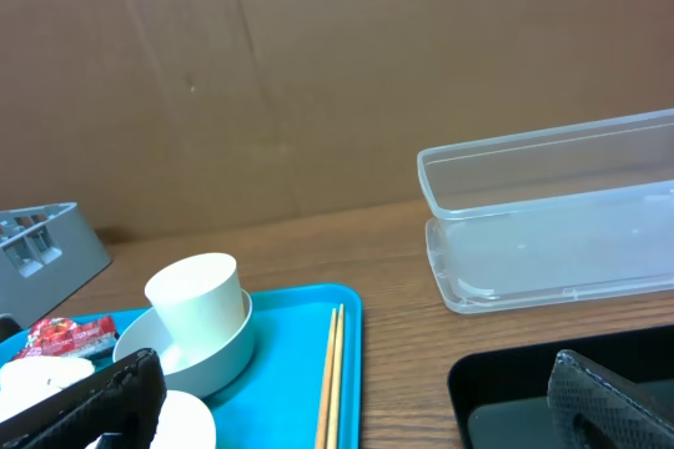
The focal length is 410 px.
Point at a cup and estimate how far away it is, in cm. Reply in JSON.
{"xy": [192, 291], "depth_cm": 34.1}
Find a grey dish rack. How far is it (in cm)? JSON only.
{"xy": [31, 251], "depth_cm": 51.6}
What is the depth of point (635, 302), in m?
0.346
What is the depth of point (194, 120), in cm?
59.1
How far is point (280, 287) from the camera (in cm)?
47.8
